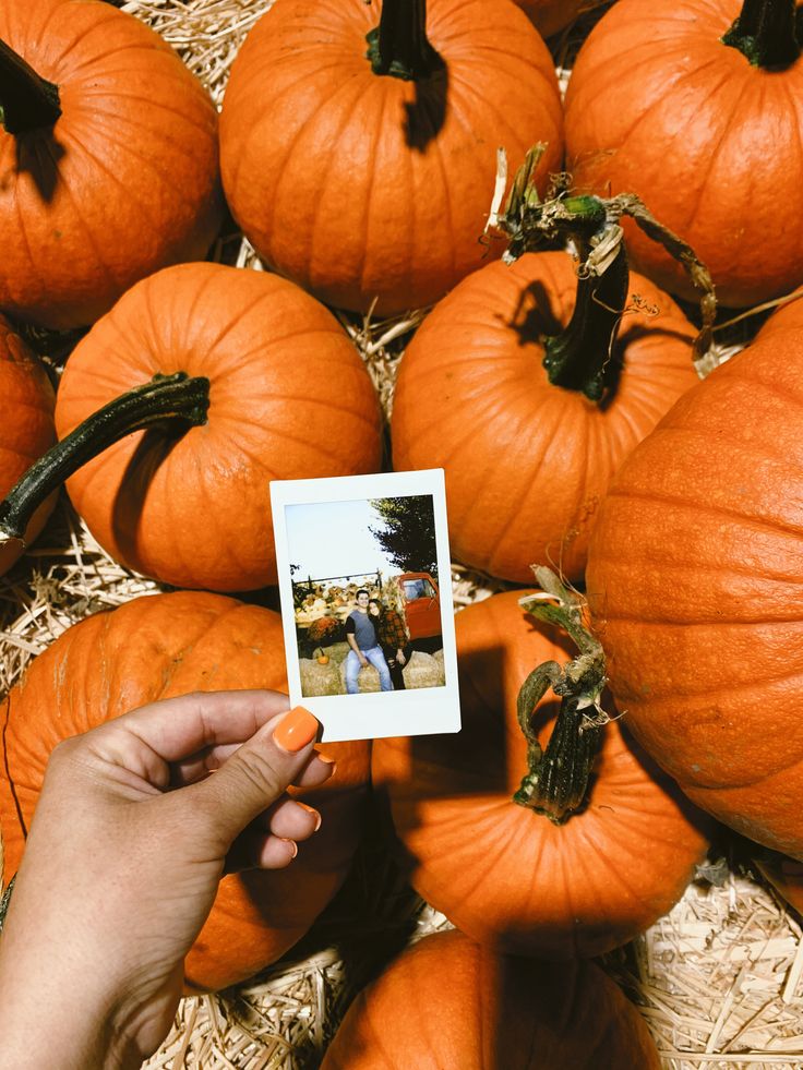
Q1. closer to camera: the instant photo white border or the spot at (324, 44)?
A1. instant photo white border

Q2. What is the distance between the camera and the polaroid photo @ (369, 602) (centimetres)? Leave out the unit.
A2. 36.1

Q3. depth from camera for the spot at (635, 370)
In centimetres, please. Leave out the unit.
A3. 42.1

